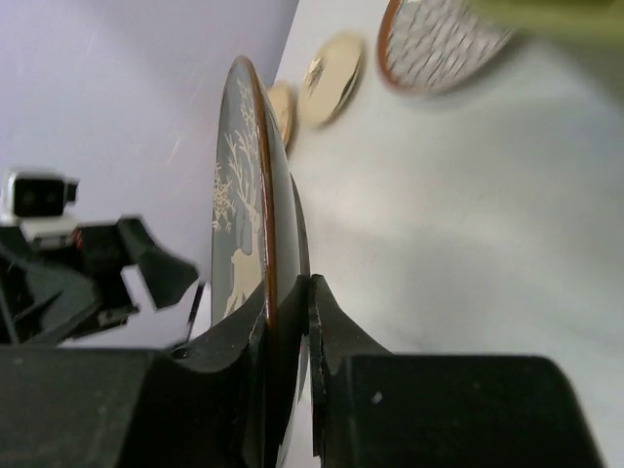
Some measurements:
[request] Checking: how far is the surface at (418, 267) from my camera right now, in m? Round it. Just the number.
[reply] 0.39
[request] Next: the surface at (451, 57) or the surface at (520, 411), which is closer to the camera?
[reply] surface at (520, 411)
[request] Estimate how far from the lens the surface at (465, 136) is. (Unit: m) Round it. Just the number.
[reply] 0.37
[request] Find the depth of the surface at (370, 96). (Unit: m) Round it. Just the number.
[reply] 0.51
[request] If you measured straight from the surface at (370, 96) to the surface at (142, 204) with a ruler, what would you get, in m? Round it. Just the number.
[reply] 0.51
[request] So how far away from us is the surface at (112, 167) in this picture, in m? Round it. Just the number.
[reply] 0.73
